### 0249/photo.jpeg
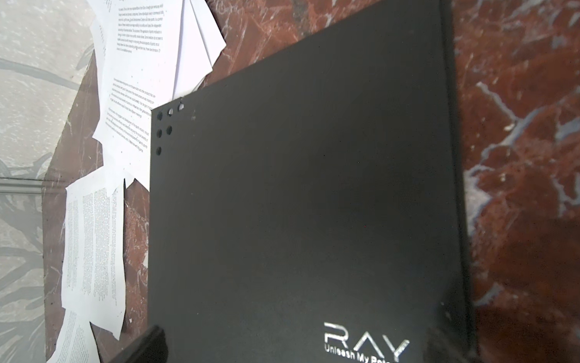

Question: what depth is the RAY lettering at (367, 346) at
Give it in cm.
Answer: 11.8

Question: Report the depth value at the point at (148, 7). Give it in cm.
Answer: 29.7

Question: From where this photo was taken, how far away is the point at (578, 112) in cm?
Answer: 8.6

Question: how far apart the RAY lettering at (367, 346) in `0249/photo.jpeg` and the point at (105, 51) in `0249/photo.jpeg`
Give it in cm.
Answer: 49.0

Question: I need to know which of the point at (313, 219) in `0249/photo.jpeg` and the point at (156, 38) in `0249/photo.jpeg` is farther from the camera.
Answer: point at (156, 38) in `0249/photo.jpeg`

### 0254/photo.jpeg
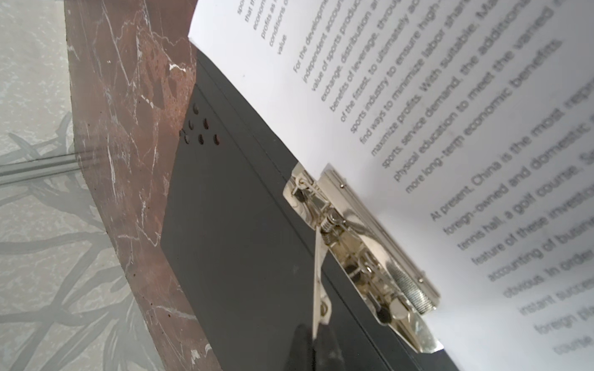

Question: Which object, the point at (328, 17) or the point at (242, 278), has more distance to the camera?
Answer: point at (242, 278)

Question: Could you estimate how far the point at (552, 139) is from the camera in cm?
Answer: 7.3

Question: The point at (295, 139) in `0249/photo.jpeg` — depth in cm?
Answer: 15.2

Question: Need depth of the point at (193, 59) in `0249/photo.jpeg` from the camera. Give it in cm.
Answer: 23.4

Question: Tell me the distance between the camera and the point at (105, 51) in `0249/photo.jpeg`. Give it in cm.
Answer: 39.9

